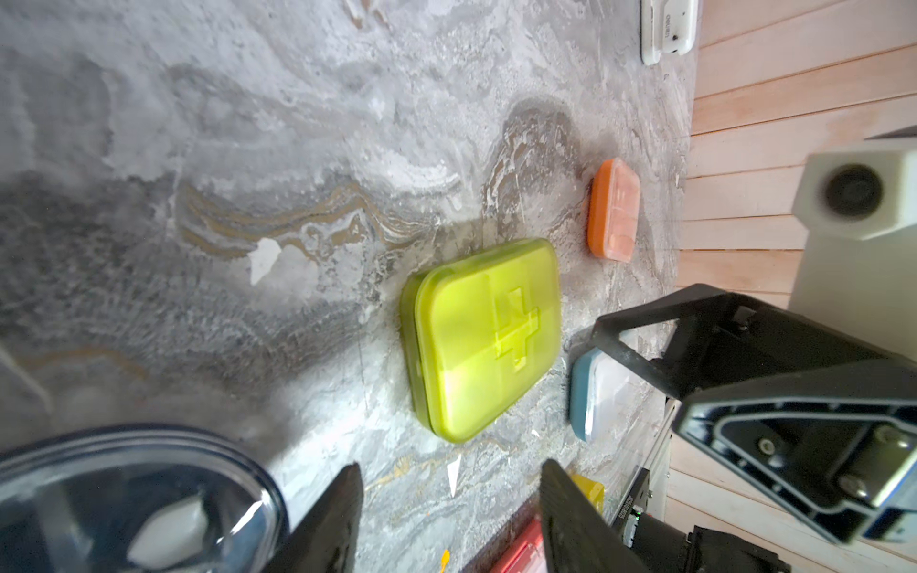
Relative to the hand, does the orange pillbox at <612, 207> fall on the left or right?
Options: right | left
right
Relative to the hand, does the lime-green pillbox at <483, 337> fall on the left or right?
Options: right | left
right
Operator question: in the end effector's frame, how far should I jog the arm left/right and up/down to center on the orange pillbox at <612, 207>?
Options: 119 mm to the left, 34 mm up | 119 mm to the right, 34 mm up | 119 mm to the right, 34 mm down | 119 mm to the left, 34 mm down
119 mm to the right, 34 mm up
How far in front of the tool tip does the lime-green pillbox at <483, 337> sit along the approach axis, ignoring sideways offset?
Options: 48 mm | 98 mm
48 mm
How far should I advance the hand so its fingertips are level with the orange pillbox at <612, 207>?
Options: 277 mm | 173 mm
173 mm
